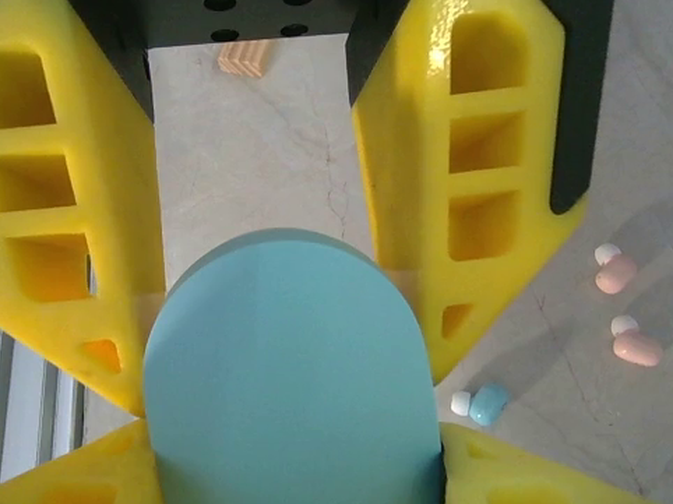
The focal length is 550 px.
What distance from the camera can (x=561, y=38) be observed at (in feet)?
0.240

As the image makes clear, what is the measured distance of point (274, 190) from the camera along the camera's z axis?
333 millimetres

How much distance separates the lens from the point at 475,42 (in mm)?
77

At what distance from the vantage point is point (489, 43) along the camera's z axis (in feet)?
0.251

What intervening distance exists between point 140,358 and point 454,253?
0.049 metres

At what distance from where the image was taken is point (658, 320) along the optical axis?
29.8cm

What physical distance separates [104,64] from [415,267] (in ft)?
0.177

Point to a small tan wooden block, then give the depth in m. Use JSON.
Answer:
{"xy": [246, 57], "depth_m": 0.355}

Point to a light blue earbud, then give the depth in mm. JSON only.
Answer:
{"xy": [485, 404], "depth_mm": 275}

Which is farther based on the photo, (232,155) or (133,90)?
(232,155)

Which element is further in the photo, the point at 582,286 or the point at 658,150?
the point at 658,150

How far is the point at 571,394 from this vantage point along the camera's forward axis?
0.287 m

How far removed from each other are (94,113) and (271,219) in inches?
10.17

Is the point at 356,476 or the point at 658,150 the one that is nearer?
the point at 356,476

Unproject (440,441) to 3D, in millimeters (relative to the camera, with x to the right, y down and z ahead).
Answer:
(15, 27, 80)

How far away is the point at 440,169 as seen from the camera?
7.6cm

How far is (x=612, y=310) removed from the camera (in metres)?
0.301

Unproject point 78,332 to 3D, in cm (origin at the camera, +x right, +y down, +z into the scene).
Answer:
(-3.6, 1.1, 7.4)

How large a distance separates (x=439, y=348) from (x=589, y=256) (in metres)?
0.259
